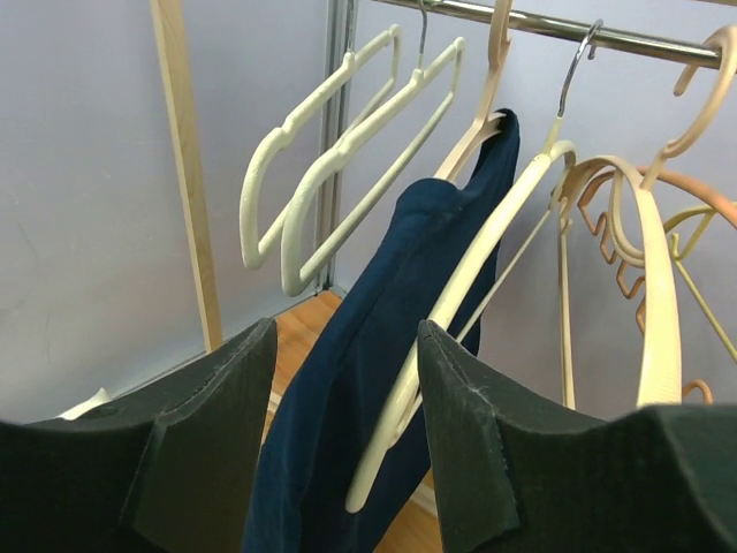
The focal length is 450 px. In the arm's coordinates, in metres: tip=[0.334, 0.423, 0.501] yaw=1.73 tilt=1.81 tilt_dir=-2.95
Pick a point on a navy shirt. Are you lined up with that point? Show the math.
Navy shirt: at (328, 411)
Going straight down, the gripper lands at: (333, 439)
Offset right in the image ≈ -0.003 m
Offset up in the image ≈ 0.004 m
Image right, in the arm's axes = (cos(yaw), sin(yaw)) = (cos(1.73), sin(1.73)) = (-0.159, 0.987)
Image up, in the arm's axes = (-sin(yaw), cos(yaw)) = (-0.987, -0.159)
Move = offset right * image right + offset up * image up = -0.003 * (-0.159, 0.987) + 0.004 * (-0.987, -0.159) = (-0.003, -0.004) m
Goal = tip + move = (0.334, 0.423) + (-0.003, -0.004) = (0.331, 0.419) m
Length of the move = sqrt((-0.003)^2 + (-0.004)^2) = 0.005 m
Lined up (within 0.02 m)? 0.005 < 0.02, so yes
